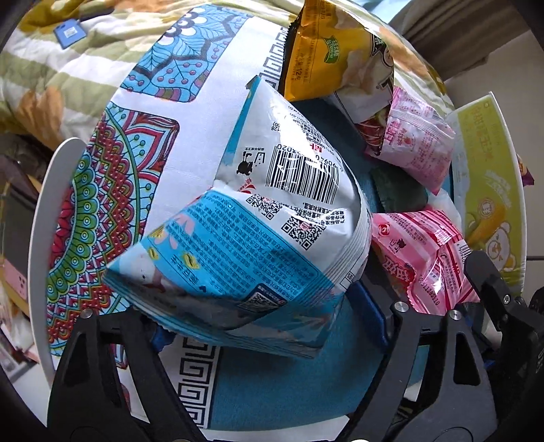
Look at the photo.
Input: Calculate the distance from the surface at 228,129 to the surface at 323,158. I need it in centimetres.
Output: 8.9cm.
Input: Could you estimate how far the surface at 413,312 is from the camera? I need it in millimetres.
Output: 63mm.
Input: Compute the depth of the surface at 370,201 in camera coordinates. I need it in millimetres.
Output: 173mm.
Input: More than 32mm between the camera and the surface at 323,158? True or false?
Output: True.
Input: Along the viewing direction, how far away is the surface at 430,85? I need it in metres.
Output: 0.650m.
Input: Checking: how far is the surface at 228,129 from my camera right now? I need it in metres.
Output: 0.139m.
